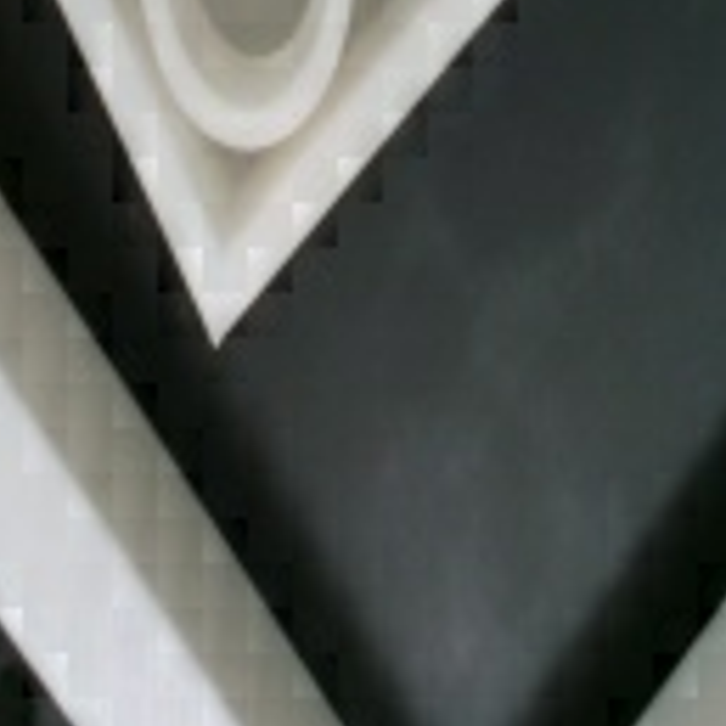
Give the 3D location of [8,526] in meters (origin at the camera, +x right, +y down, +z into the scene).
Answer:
(-0.060, 0.016, 0.152)

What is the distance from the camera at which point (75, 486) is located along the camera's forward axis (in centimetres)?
15.1

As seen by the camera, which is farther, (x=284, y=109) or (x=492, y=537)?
(x=492, y=537)

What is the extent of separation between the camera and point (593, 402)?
181mm

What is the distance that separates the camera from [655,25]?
0.544 ft

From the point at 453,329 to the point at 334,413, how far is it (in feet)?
0.084

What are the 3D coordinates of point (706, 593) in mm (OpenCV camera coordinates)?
(72, 27, 191)

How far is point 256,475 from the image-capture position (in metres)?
0.181

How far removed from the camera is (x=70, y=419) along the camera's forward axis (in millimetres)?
156

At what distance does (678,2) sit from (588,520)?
6.1cm

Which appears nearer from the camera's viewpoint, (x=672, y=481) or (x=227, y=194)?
(x=227, y=194)

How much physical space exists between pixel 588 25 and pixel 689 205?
0.029m

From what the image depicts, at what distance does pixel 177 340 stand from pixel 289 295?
23 millimetres

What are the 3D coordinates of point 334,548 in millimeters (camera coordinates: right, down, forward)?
(-6, 22, 185)

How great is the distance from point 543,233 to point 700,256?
0.103 feet

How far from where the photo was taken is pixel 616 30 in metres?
0.166

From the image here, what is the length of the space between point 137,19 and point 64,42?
1.04 inches

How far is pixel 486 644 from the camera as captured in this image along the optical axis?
0.191 metres

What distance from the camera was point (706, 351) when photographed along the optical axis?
0.590 ft

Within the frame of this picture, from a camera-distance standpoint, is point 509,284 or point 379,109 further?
point 509,284

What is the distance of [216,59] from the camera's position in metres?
0.145
